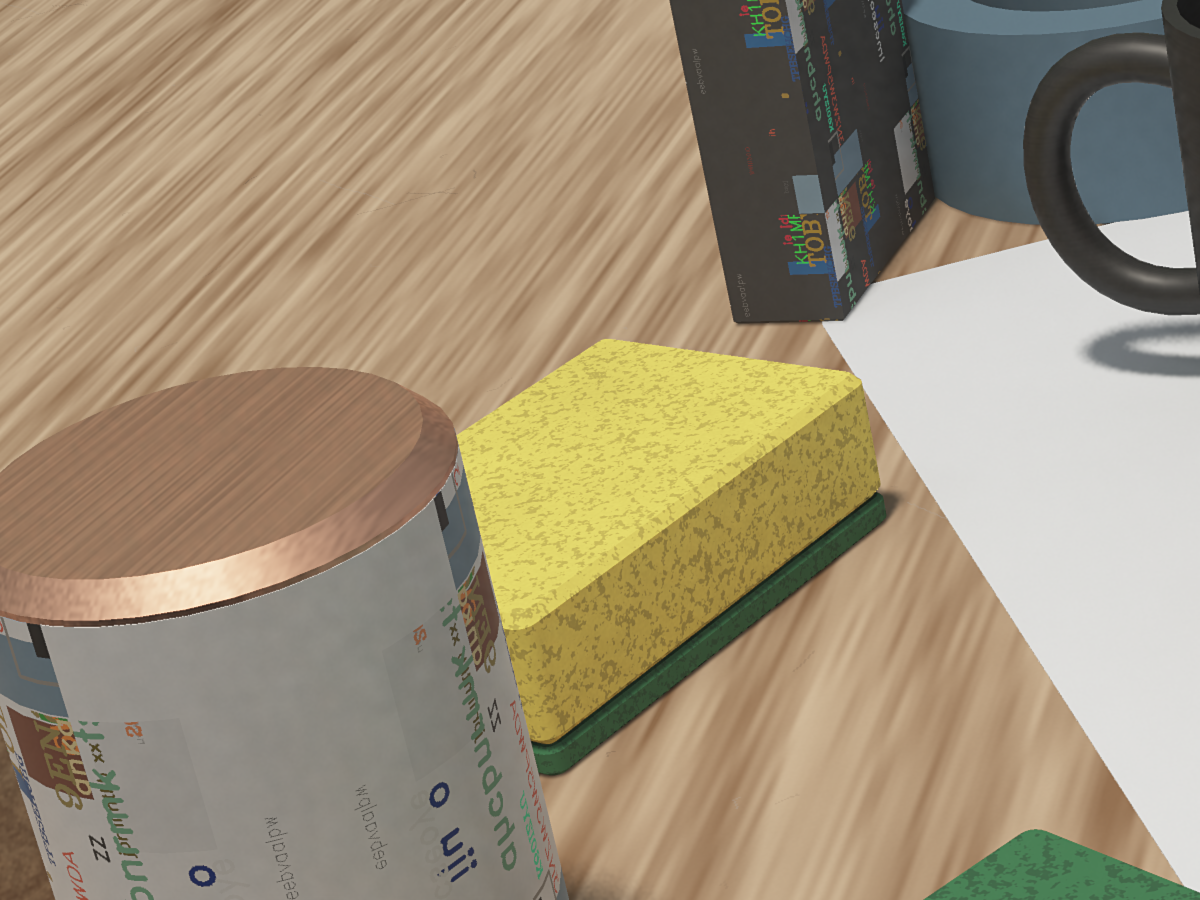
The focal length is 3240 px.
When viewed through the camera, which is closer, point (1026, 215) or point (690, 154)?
point (1026, 215)

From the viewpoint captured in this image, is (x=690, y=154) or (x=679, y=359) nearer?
(x=679, y=359)

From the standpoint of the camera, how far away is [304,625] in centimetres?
43.2

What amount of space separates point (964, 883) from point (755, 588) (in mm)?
164

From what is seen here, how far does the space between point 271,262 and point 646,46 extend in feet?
0.530

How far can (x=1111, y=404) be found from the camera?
0.675m

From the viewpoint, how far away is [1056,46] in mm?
749

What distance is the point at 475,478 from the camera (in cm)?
62.6

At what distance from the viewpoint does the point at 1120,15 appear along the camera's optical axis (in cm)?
75.0

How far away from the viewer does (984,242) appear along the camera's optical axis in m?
0.771

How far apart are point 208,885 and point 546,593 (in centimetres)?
14.1

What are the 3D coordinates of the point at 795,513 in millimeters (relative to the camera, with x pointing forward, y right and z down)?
(624, 38, 12)

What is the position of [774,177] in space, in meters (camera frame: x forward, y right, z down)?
(0.733, 0.040, -0.062)

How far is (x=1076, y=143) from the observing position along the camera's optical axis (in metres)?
0.758

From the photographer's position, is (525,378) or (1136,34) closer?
(1136,34)

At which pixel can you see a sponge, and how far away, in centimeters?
[657,520], 59.5 centimeters

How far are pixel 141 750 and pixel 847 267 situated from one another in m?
0.339

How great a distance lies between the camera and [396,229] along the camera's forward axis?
862 millimetres
